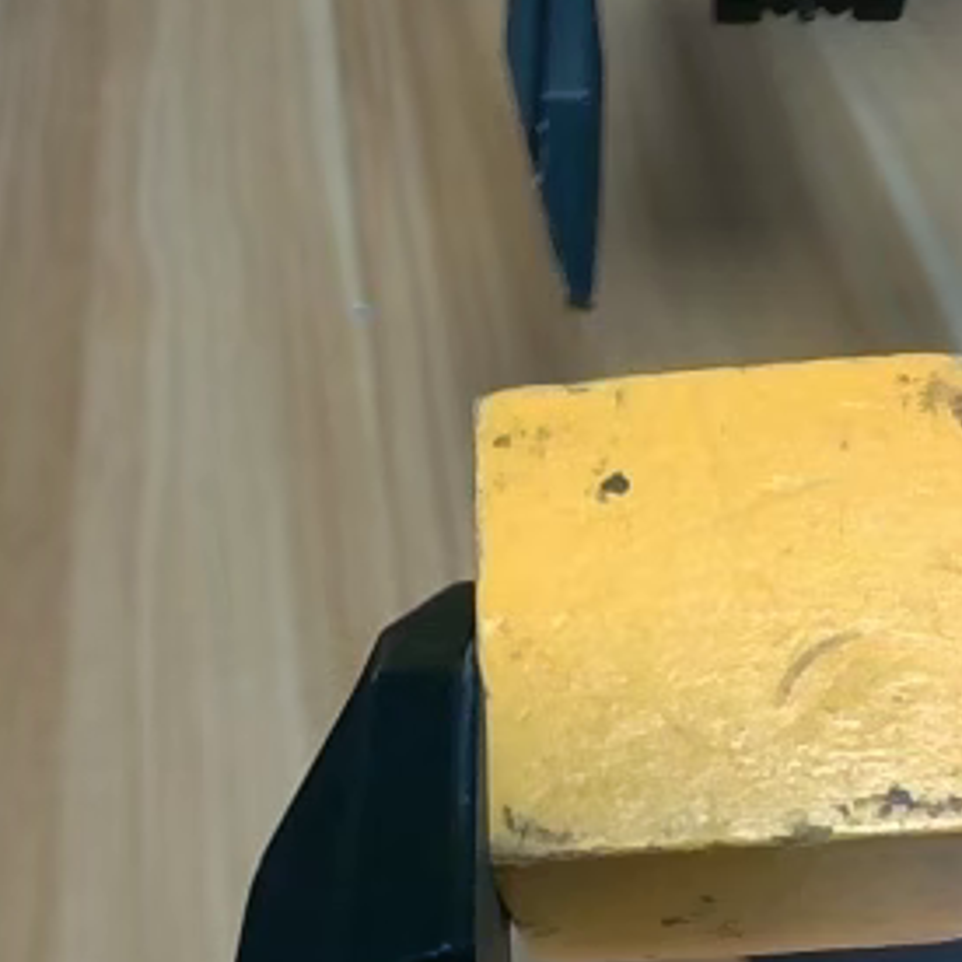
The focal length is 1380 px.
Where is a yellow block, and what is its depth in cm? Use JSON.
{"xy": [771, 711], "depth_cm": 9.6}
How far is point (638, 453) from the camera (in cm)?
10.8
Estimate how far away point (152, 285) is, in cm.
39.0
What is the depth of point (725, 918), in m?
0.106
